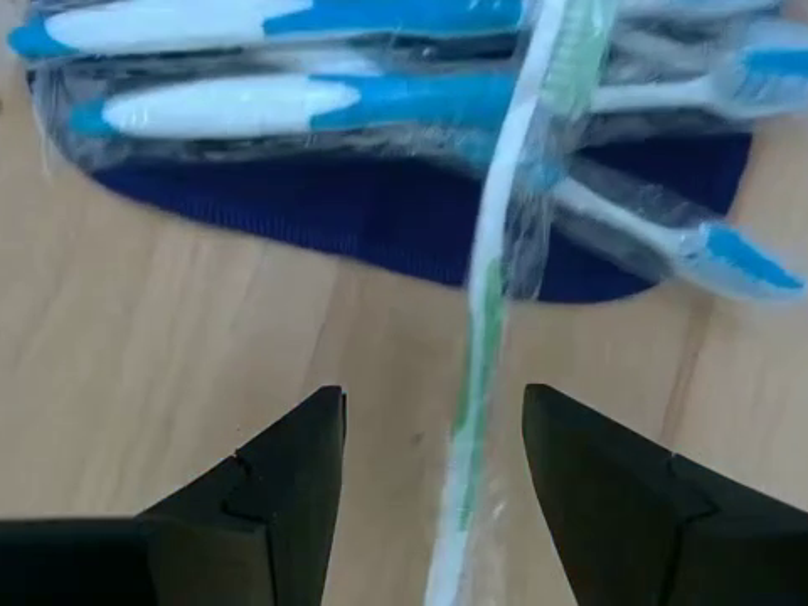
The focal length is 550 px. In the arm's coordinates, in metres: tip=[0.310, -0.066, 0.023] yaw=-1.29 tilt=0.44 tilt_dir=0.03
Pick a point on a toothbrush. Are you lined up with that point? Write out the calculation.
Toothbrush: at (797, 66)
Spot straight below the gripper: (404, 391)
Gap right in the image: about 0.081 m
Gap up in the image: about 0.072 m
Image right, in the arm's axes = (cos(yaw), sin(yaw)) = (cos(-1.29), sin(-1.29)) = (0.277, -0.961)
Image up, in the arm's axes = (-sin(yaw), cos(yaw)) = (0.961, 0.277)
Move = gap right * image right + gap up * image up = 0.081 * (0.277, -0.961) + 0.072 * (0.961, 0.277) = (0.092, -0.058) m
Target = tip + move = (0.310, -0.066) + (0.092, -0.058) = (0.402, -0.124) m
Length of the move = sqrt(0.092^2 + (-0.058)^2) = 0.109 m
Lined up (within 0.02 m)? 0.109 >= 0.02, so no
